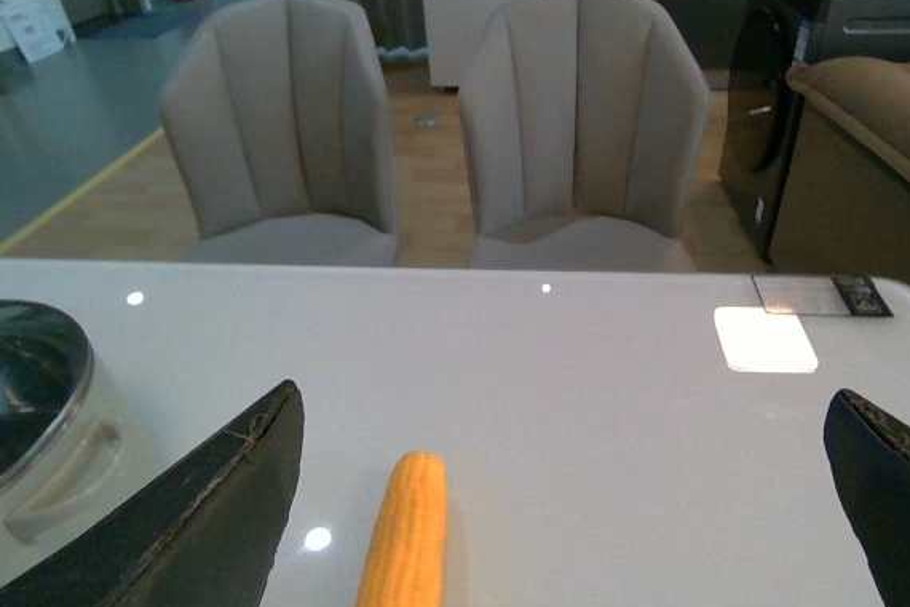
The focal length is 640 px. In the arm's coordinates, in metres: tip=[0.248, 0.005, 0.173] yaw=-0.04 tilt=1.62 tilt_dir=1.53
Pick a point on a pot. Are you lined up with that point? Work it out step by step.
Pot: pixel (75, 459)
Going straight down, the gripper lands: below the image
Gap right in the image ≈ -0.273 m
Gap up in the image ≈ 0.202 m
Image right, in the arm's axes = (cos(yaw), sin(yaw)) = (cos(-0.04), sin(-0.04)) = (0.999, -0.040)
Image up, in the arm's axes = (-sin(yaw), cos(yaw)) = (0.040, 0.999)
Move = gap right × image right + gap up × image up = -0.273 × (0.999, -0.040) + 0.202 × (0.040, 0.999) = (-0.265, 0.213) m
Goal = tip + move = (0.248, 0.005) + (-0.265, 0.213) = (-0.017, 0.218) m
Distance to move = √((-0.265)² + 0.213²) = 0.340 m
Lined up (within 0.02 m)? 0.340 ≥ 0.02, so no
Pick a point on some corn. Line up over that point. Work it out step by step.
Corn: pixel (403, 574)
Going straight down, the gripper lands: below the image
Gap right in the image ≈ -0.080 m
Gap up in the image ≈ 0.170 m
Image right, in the arm's axes = (cos(yaw), sin(yaw)) = (cos(-0.04), sin(-0.04)) = (0.999, -0.040)
Image up, in the arm's axes = (-sin(yaw), cos(yaw)) = (0.040, 0.999)
Move = gap right × image right + gap up × image up = -0.080 × (0.999, -0.040) + 0.170 × (0.040, 0.999) = (-0.073, 0.173) m
Goal = tip + move = (0.248, 0.005) + (-0.073, 0.173) = (0.175, 0.178) m
Distance to move = √((-0.073)² + 0.173²) = 0.188 m
Lined up already (within 0.02 m)? 0.188 ≥ 0.02, so no
